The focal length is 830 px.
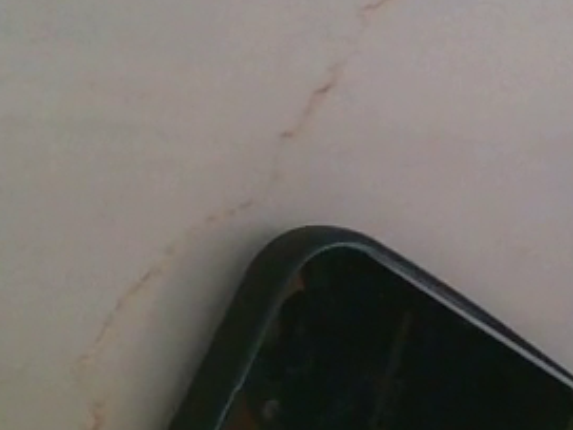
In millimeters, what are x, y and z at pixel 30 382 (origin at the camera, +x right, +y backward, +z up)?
(-32, -111, -22)

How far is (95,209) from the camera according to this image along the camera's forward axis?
116mm

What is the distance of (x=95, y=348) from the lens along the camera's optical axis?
4.56 inches

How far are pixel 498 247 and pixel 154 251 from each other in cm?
7.8

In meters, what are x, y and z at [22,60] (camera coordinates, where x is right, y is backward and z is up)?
(-0.032, -0.110, 0.019)

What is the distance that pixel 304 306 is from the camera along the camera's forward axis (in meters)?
0.123

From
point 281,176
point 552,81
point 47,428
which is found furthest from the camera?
point 552,81

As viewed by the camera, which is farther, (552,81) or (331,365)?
(552,81)

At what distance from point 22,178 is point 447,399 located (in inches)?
2.79

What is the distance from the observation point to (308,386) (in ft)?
0.406

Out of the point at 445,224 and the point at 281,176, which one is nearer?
the point at 281,176

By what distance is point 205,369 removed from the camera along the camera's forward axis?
0.120m

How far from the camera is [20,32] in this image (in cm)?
11.0

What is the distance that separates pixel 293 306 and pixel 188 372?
1.8 centimetres

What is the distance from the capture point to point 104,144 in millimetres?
117

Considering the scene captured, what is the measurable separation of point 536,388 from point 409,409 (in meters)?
0.031

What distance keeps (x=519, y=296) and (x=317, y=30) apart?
0.073m

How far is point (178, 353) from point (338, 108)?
49 millimetres

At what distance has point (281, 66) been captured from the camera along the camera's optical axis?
0.440ft

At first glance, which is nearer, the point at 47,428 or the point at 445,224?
the point at 47,428

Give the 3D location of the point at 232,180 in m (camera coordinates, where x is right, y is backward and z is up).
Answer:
(-0.008, -0.129, 0.005)

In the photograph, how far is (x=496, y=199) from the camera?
167 millimetres

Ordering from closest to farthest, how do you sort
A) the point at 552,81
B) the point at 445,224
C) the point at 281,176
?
the point at 281,176 → the point at 445,224 → the point at 552,81
